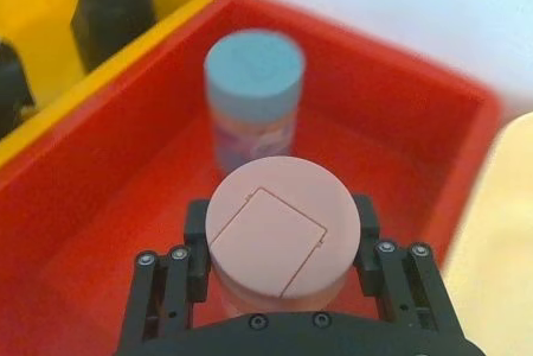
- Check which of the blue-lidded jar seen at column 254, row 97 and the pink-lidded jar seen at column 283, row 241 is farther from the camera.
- The blue-lidded jar is the more distant one.
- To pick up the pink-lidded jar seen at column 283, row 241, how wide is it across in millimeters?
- Close to 51 mm.
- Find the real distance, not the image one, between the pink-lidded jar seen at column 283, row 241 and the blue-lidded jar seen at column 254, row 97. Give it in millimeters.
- roughly 85 mm
